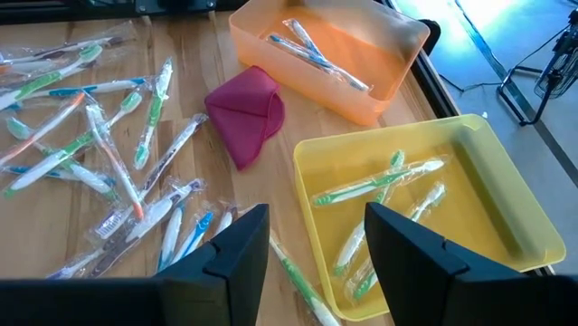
| camera depth of the spot at (529, 69) | 68.9 in |
| how much farther the spot at (98, 30) is than the spot at (202, 184) | 4.1 in |
| camera-nearest of the spot at (186, 197) and the spot at (450, 42) | The spot at (186, 197) |
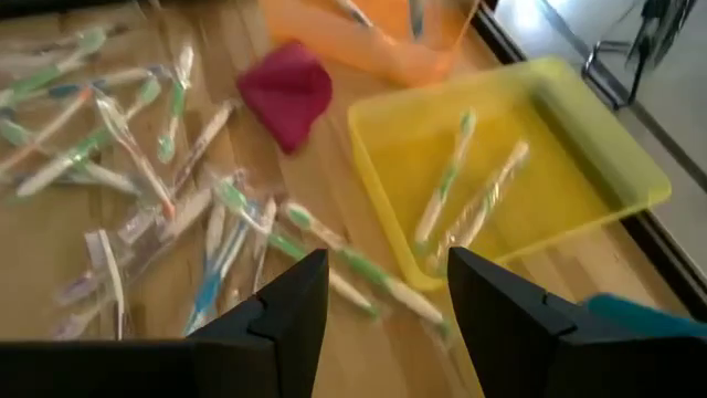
| camera depth of the spot at (688, 327) | 10.7 in |
| camera-nearest of the spot at (425, 127) and the spot at (182, 300) | The spot at (182, 300) |
